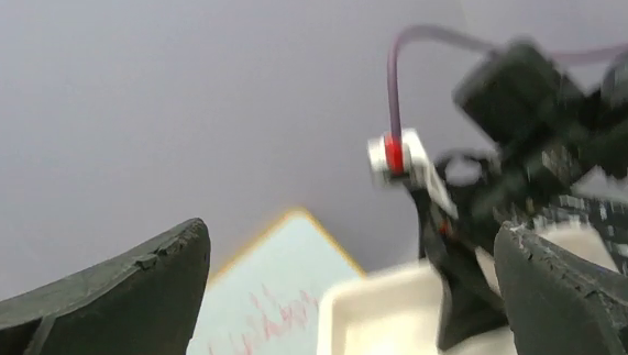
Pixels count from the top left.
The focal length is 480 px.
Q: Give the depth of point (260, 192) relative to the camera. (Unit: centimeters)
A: approx. 70.7 cm
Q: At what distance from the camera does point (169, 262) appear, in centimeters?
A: approx. 12.1 cm
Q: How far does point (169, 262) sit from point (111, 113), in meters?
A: approx. 0.519 m
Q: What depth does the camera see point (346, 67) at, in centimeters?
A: approx. 76.1 cm
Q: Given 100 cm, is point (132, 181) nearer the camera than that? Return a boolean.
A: true
